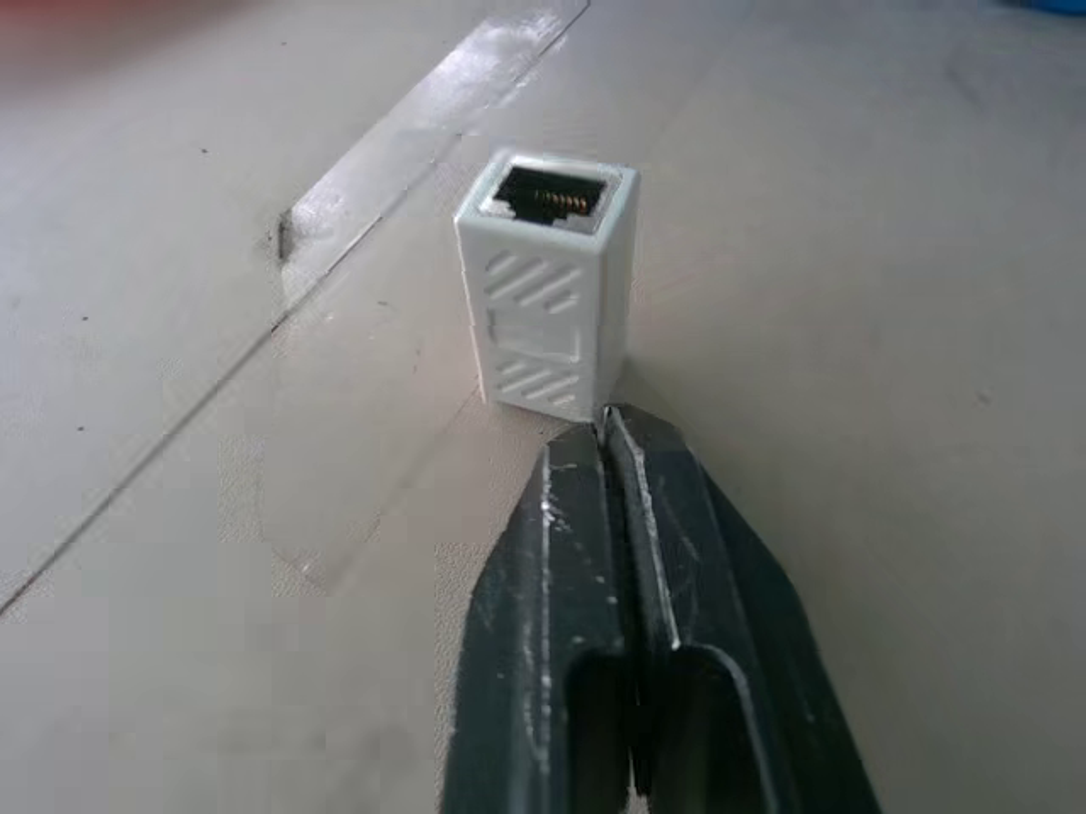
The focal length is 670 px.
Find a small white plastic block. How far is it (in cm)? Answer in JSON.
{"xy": [545, 221], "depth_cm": 9.1}
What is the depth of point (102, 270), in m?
0.144
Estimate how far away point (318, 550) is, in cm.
10.2
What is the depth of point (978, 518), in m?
0.098
